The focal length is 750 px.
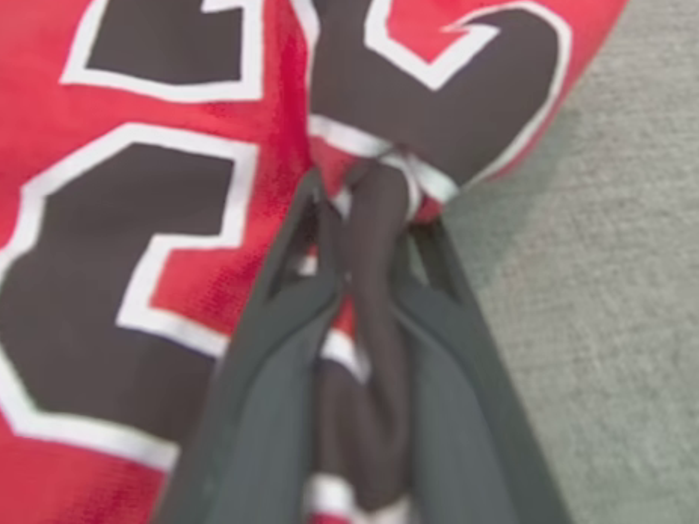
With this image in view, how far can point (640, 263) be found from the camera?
12.7 centimetres

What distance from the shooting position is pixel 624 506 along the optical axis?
0.107 metres

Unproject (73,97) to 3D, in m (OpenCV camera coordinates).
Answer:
(-0.047, -0.028, 0.124)

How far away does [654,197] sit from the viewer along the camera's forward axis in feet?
0.442

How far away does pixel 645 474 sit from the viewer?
109 mm

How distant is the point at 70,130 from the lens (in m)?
0.121

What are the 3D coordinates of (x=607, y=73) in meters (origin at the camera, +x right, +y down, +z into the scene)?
(0.055, -0.040, 0.152)

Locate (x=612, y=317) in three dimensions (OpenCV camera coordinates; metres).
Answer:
(0.043, 0.009, 0.122)

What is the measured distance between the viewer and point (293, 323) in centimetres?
8.0

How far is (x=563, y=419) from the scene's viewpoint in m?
0.113

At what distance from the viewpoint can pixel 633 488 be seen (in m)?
0.108

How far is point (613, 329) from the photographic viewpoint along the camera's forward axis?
121mm

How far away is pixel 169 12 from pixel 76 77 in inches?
0.80
